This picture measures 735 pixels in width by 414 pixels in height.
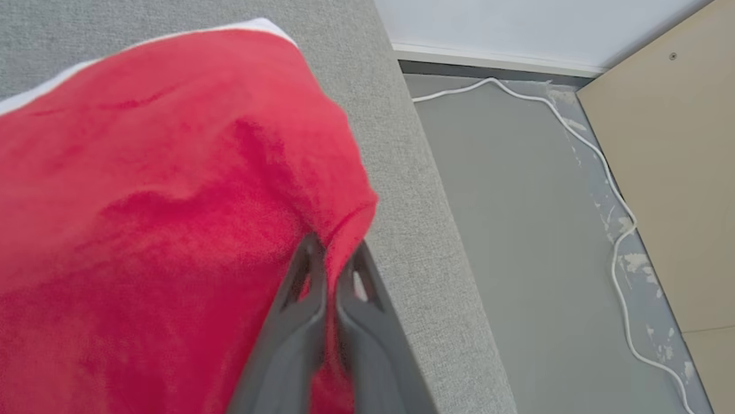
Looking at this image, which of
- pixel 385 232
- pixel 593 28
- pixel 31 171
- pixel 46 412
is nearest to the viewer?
pixel 46 412

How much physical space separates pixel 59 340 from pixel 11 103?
105 mm

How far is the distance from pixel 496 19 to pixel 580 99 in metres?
0.45

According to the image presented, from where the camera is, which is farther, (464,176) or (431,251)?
(464,176)

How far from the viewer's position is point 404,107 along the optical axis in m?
0.32

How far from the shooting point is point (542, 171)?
87.4 centimetres

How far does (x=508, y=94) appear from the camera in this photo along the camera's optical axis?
93.8 centimetres

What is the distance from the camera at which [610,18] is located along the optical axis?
2.398ft

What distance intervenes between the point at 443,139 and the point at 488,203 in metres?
0.14

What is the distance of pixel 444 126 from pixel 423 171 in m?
0.55

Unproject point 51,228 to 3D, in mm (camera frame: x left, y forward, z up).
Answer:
(112, 147, -8)

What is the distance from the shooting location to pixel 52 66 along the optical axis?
193 mm

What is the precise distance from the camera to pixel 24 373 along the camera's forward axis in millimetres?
138

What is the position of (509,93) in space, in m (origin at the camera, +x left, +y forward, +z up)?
(-0.306, 0.938, 0.243)

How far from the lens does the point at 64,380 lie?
14.0 centimetres

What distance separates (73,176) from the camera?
16.0 centimetres

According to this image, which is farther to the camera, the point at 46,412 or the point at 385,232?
the point at 385,232
